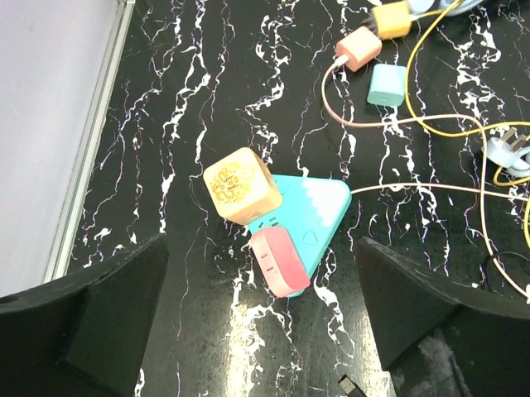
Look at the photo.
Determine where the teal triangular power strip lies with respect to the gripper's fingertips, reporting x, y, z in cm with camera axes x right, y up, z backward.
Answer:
(5.0, 0.9, -19.3)
